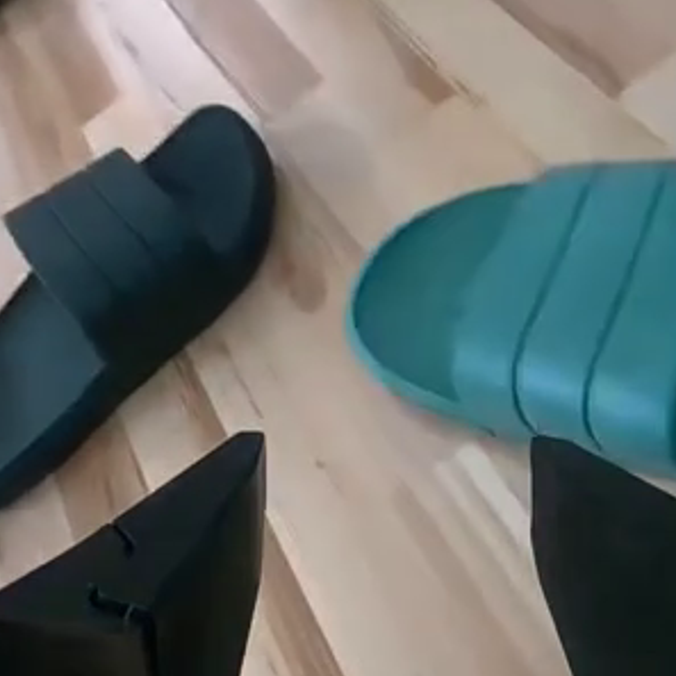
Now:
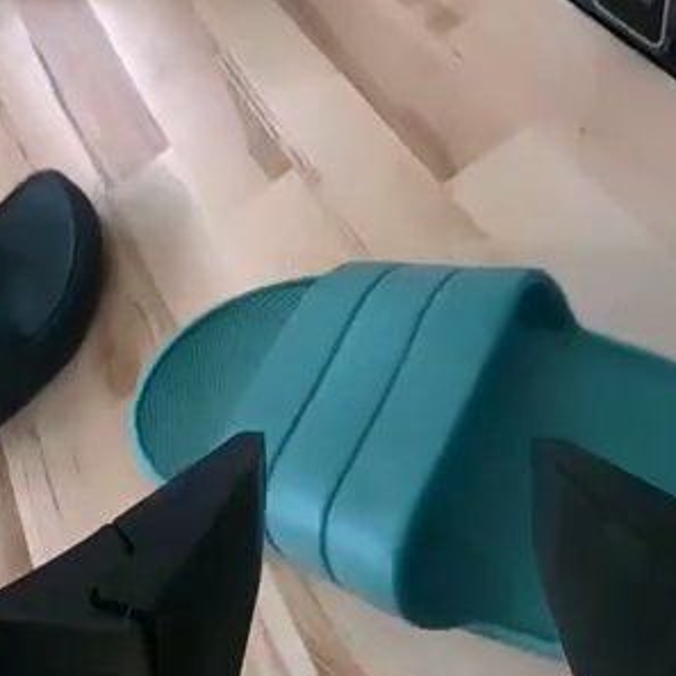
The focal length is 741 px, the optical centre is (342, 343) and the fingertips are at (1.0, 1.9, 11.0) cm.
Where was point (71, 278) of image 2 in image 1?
[255, 200]
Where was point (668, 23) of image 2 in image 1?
out of view
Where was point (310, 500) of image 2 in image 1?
[569, 376]
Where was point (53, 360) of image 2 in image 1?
[239, 279]
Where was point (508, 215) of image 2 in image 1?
out of view
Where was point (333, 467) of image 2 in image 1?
[587, 344]
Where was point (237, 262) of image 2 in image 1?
[412, 182]
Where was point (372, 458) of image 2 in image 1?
[630, 329]
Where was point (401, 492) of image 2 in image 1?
[669, 353]
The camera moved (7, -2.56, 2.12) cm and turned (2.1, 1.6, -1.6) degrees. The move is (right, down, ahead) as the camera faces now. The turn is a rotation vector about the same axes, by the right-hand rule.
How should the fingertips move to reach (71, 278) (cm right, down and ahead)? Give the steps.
Match in image 1: (255, 200)
Lens distortion: small
Without the rotation = (255, 200) rotated by (-2.1, -1.6, 1.6) degrees = (238, 225)
Disparity in x = 238 - 71 = 167 px
Pixels from centre = 238 - 342 = -104 px
Depth = (focal length × move right - pixels from centre × move ahead) / disparity = (741 × 7 - (-104) × 2.12) / 167 = (5187 - (-220.48)) / 167 = 5407.48 / 167 = 32.4 cm
Right of the camera = (x - centre x) × depth / focal length = (71 - 342) × 32.4 / 741 = -11.8 cm
Down from the camera = (y - centre y) × depth / focal length = (278 - 343) × 32.4 / 741 = -2.8 cm
From the fingertips = (right, down, depth) - fingertips = (-11.8, -2.8, 32.4) - (1.0, 1.9, 11.0) = (-12.8, -4.7, 21.4) cm
If I closed now, would that point be between the fingertips? no
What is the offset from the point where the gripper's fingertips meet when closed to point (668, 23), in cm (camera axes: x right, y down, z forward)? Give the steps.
Match in image 1: out of view, so can't triangulate
Depth ≈ 26.5 cm
Right of the camera ≈ 11.8 cm
Down from the camera ≈ -11.6 cm
From the fingertips = (right, down, depth) - fingertips = (11.8, -11.6, 26.5) - (1.0, 1.9, 11.0) = (10.8, -13.5, 15.5) cm
If I closed now, would that point be between the fingertips? no
